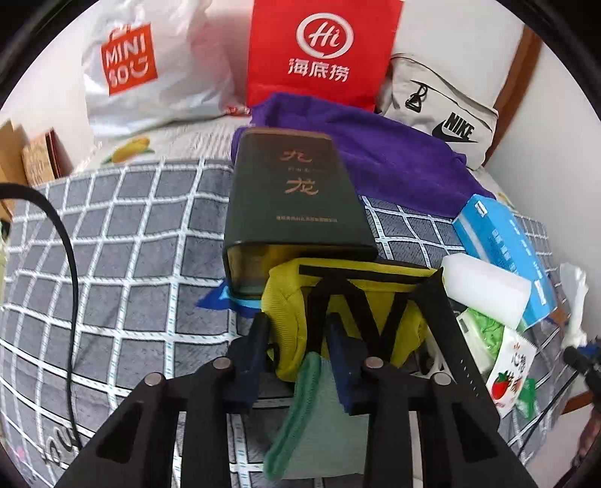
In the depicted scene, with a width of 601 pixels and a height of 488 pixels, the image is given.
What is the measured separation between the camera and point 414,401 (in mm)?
60

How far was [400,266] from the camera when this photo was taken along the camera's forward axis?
0.376 feet

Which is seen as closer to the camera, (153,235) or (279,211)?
(279,211)

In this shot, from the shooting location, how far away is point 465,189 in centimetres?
27.5

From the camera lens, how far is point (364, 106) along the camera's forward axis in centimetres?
32.6

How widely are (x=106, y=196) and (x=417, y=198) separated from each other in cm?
32.6

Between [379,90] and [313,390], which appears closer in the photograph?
[313,390]

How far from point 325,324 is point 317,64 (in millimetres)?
375

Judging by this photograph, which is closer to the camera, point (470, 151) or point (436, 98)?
point (436, 98)

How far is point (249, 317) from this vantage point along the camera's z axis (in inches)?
5.62

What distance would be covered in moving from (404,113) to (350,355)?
429mm

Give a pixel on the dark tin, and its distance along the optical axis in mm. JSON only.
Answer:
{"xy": [297, 199], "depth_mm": 119}

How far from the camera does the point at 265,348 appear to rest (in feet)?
0.298

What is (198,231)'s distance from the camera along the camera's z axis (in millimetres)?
166

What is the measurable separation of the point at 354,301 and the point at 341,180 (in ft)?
0.246

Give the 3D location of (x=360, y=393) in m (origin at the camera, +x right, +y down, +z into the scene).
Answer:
(0.022, 0.045, 0.067)

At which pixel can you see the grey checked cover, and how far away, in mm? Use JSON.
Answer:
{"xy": [124, 244], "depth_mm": 151}

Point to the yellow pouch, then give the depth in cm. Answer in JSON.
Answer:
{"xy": [349, 297], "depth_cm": 11.4}

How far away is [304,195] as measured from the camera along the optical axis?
0.400 feet

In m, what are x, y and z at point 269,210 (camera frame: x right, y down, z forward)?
(-0.013, -0.025, 0.113)
